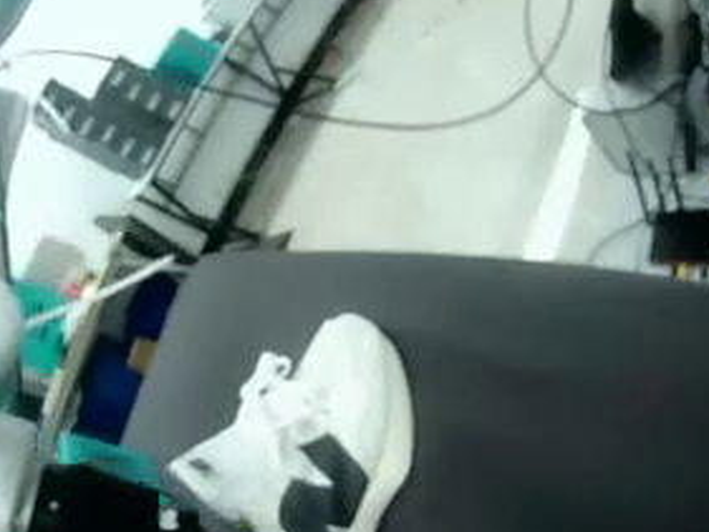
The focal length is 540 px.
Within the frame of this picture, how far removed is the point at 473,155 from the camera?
74.61 inches

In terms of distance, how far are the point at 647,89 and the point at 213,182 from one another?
2869mm

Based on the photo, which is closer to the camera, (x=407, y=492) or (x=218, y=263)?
(x=407, y=492)

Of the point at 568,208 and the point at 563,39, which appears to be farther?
the point at 563,39

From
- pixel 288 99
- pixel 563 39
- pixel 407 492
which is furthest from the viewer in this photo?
pixel 288 99

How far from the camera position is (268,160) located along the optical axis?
354.0 cm

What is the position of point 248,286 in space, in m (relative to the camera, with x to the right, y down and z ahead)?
(-0.155, 0.027, 0.776)

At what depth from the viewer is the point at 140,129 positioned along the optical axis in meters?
2.695

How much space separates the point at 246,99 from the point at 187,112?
628 mm

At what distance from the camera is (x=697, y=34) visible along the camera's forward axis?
878mm

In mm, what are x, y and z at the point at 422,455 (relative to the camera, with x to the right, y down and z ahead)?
(50, 138, 371)

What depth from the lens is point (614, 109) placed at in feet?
3.109

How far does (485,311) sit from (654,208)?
2.790 feet

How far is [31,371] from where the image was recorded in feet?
8.145

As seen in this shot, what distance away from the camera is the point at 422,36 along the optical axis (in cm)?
270.8

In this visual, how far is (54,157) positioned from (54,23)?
842 mm

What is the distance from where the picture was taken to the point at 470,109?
2.045 metres

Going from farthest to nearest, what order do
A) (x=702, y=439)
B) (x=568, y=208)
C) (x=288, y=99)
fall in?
(x=288, y=99) > (x=568, y=208) > (x=702, y=439)

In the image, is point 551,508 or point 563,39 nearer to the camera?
point 551,508

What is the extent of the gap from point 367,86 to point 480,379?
275.4cm

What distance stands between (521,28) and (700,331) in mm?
2148

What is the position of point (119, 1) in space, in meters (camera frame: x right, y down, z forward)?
(-1.413, -1.712, 2.794)

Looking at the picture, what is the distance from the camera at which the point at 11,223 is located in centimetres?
267.6
